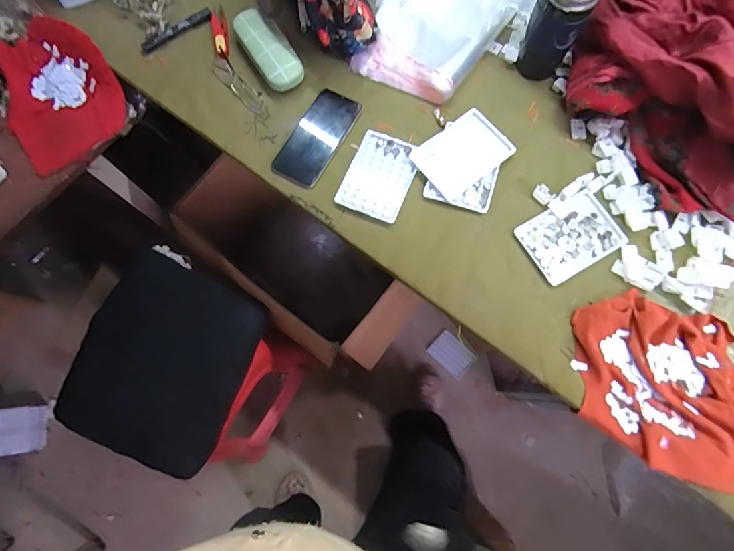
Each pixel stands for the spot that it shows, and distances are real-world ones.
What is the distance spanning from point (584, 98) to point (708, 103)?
139 mm

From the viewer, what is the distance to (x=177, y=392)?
81.0cm

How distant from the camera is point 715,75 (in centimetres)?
47.5

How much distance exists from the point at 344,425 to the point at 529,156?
94.8 centimetres

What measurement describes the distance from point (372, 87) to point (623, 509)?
127.1 centimetres

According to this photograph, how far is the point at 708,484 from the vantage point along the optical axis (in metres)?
0.49

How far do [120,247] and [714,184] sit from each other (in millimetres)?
1682

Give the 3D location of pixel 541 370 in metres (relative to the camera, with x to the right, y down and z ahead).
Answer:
(0.229, 0.124, 0.539)

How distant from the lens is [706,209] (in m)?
0.58

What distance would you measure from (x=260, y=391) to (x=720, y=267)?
38.70 inches

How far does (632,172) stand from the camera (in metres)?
0.60

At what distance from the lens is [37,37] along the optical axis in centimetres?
70.7

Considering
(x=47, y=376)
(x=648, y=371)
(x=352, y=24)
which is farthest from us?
(x=47, y=376)

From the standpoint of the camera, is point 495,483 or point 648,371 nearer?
point 648,371

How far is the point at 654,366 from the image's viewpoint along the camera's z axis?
1.736ft

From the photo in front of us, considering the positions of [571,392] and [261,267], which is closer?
[571,392]

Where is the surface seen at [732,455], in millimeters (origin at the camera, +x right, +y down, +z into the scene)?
(438, 216, 492)

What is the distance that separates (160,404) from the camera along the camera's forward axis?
2.636 feet

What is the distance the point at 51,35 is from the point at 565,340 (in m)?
0.95

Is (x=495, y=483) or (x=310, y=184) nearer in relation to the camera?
(x=310, y=184)

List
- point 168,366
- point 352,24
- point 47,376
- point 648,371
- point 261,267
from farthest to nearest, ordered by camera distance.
point 47,376
point 261,267
point 168,366
point 352,24
point 648,371

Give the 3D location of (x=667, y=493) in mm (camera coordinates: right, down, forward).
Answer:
(824, 597, 1123)

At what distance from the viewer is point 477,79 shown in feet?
2.12
